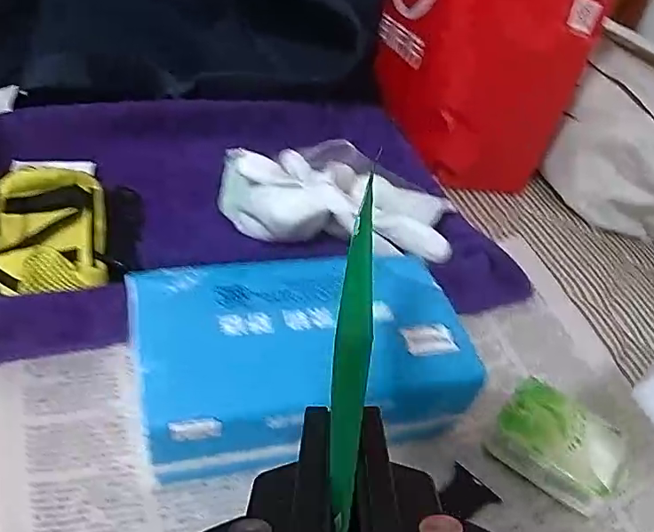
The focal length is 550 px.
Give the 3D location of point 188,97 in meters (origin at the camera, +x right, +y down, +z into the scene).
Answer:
(-0.114, -0.139, 0.425)

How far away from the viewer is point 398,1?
0.462m

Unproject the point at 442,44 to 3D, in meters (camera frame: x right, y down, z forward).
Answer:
(0.092, -0.179, 0.407)

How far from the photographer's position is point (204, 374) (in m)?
0.211

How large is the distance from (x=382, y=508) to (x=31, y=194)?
1.037 ft

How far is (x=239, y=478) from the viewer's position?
0.239 m

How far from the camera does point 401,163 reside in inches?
16.67

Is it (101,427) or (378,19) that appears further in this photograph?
(378,19)

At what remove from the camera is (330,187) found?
32.0 cm

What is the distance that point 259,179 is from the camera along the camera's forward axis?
34.8 centimetres

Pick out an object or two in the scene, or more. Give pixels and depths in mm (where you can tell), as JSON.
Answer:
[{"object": "flat green packet", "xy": [352, 342]}, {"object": "blue tissue pack", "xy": [299, 356], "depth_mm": 226}, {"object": "red paper bag", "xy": [490, 22], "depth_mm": 368}, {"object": "purple towel", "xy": [205, 165], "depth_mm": 409}, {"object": "newspaper", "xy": [81, 467], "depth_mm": 224}, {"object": "yellow pouch", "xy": [47, 236], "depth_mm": 298}]

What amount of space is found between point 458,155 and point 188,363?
307 mm

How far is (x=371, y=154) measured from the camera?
0.446 meters

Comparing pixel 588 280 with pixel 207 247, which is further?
pixel 588 280

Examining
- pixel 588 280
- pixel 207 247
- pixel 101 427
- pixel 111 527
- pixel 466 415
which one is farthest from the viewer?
pixel 588 280

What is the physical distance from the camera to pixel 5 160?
1.151 ft

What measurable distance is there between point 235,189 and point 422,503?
0.964ft

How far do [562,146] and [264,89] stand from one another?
28.2 cm
